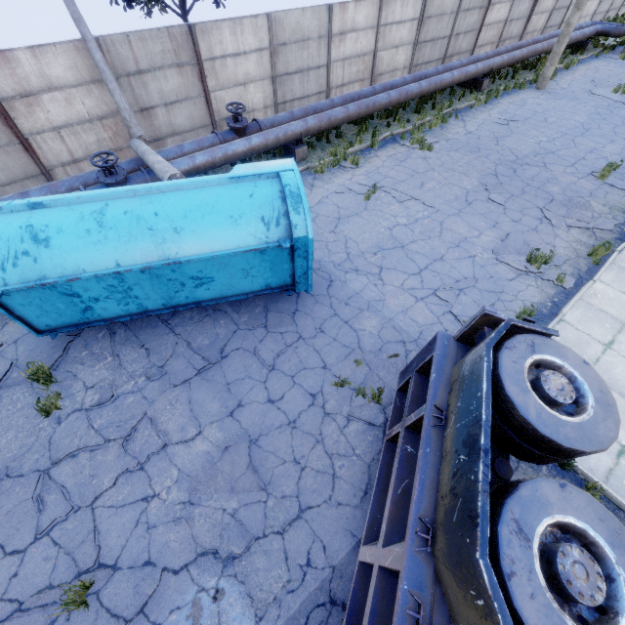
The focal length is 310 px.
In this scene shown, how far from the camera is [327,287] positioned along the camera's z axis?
25.6 ft

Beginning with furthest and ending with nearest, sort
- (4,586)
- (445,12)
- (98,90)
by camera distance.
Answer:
(445,12) → (98,90) → (4,586)

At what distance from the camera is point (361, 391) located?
591cm

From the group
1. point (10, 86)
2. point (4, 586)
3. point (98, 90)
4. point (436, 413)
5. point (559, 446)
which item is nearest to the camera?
point (559, 446)

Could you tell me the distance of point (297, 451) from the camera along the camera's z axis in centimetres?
539

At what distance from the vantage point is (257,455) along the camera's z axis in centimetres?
535

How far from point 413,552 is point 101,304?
20.6 feet

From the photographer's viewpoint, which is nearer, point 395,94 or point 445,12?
point 395,94

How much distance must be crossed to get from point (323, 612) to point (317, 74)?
670 inches

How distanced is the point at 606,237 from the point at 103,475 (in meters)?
13.4

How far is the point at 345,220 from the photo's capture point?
9.57 metres

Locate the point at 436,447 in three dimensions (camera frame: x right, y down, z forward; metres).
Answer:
(1.30, 1.42, 3.29)

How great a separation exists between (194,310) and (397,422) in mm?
5106

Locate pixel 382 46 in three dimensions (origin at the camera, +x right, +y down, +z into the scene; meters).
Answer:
(3.28, -12.50, 14.68)

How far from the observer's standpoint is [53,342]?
266 inches

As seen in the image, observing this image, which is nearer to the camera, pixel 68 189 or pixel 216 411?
pixel 216 411

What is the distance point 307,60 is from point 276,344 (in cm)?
1257

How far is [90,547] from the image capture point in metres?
4.52

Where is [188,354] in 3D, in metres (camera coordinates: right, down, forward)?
(-2.58, 0.87, 6.52)

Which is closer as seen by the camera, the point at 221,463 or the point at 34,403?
the point at 221,463

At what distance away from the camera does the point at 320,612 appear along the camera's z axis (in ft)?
13.5

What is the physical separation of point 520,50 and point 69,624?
26.9 m

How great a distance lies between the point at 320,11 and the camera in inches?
472
